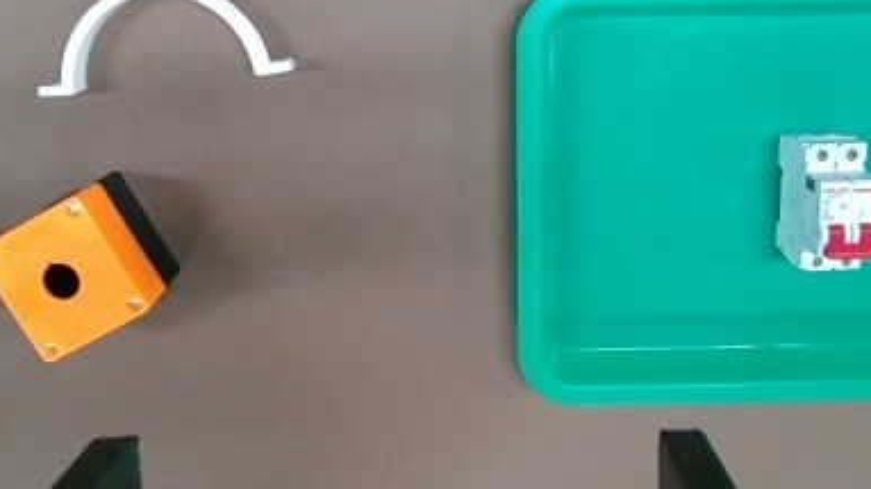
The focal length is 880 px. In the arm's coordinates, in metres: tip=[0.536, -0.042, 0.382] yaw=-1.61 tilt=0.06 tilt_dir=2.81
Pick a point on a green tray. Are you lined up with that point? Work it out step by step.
Green tray: at (637, 351)
Spot straight below the gripper: (445, 114)
Error right in the picture: about 0.122 m
Error up in the picture: about -0.156 m
Picture right, in the arm's axes = (cos(yaw), sin(yaw)) = (cos(-1.61), sin(-1.61)) = (-0.039, -0.999)
Picture up, in the arm's axes = (-sin(yaw), cos(yaw)) = (0.999, -0.039)
Move = error right * picture right + error up * picture up = 0.122 * (-0.039, -0.999) + (-0.156) * (0.999, -0.039) = (-0.161, -0.116) m
New position = tip + move = (0.536, -0.042) + (-0.161, -0.116) = (0.375, -0.158) m
Distance to move = sqrt((-0.161)^2 + (-0.116)^2) = 0.198 m
Lined up (within 0.02 m)? 0.198 >= 0.02, so no
